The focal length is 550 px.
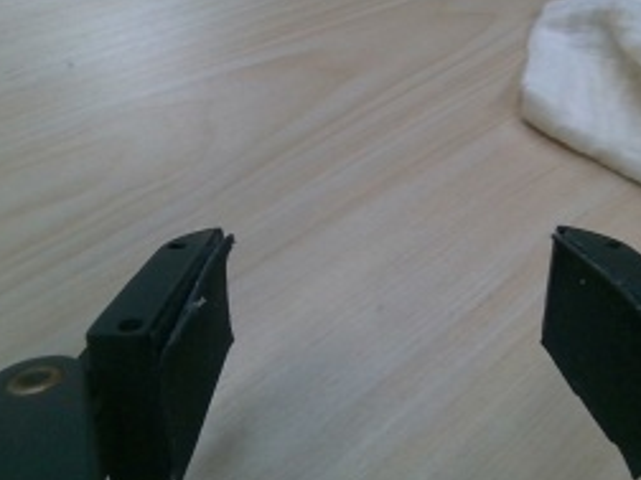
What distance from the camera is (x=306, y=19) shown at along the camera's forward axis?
222mm

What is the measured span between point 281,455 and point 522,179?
118mm

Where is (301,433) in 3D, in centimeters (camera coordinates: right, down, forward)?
(-0.4, 4.5, 13.0)

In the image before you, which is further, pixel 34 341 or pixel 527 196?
pixel 527 196

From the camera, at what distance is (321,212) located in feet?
0.549

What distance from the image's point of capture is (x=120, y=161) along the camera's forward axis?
171 millimetres

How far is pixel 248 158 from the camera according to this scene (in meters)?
0.176

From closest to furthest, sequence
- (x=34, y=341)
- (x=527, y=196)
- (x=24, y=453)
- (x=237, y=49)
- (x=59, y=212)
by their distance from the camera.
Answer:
(x=24, y=453) → (x=34, y=341) → (x=59, y=212) → (x=527, y=196) → (x=237, y=49)

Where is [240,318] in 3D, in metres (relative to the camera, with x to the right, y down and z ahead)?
(-0.021, 0.020, 0.145)

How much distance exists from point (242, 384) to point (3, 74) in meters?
0.137

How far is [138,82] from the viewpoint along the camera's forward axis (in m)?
0.191

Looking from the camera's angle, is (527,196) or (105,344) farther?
(527,196)

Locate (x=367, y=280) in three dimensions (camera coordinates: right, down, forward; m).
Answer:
(0.013, 0.011, 0.155)

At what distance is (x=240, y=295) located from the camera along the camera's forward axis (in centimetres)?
14.9

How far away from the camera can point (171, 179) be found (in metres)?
0.169

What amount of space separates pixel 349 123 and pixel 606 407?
0.432 feet

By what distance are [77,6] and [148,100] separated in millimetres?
61

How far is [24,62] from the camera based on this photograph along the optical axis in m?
0.192

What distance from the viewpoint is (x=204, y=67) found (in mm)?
199

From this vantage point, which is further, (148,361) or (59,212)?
(59,212)

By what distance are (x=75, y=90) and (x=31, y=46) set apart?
0.029 meters

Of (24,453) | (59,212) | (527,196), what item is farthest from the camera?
(527,196)

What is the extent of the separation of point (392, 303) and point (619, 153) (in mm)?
107
